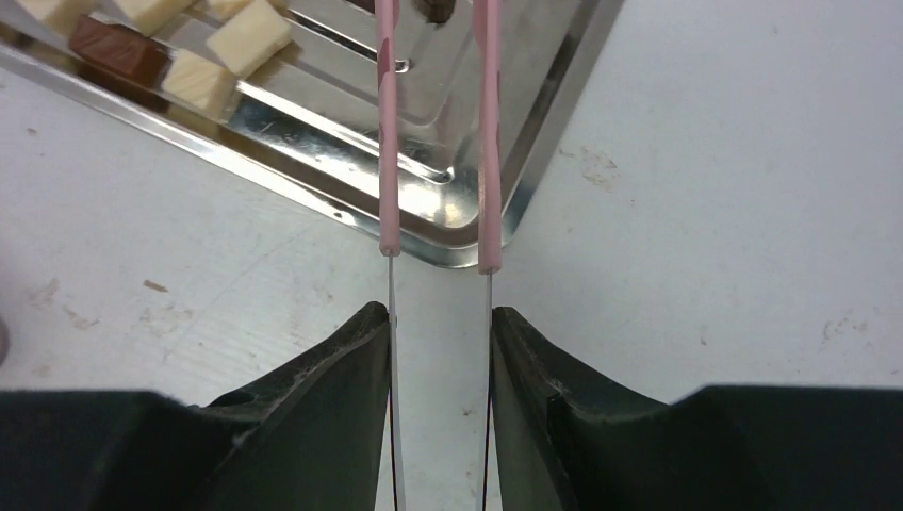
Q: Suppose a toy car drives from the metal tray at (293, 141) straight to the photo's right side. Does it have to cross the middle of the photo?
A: Yes.
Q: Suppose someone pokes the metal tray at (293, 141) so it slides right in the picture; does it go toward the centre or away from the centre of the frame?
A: Toward the centre.
